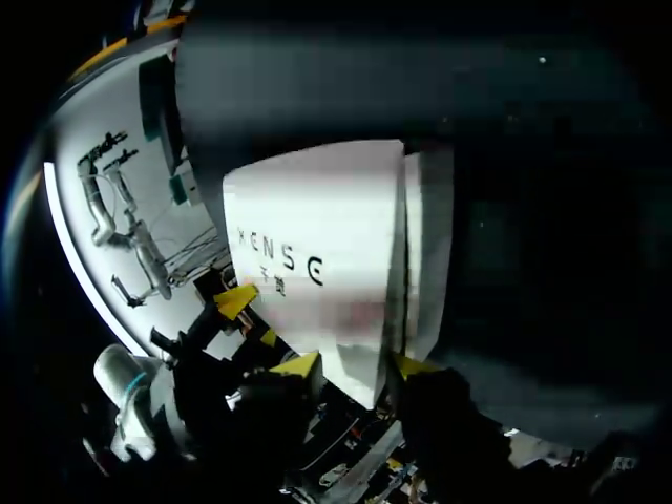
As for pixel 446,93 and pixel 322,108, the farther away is pixel 322,108.
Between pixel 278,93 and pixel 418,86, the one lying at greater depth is pixel 278,93.
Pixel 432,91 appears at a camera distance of 71 millimetres.
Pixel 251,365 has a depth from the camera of 200 millimetres.
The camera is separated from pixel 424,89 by 72 millimetres.
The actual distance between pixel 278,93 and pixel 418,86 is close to 118 millimetres.
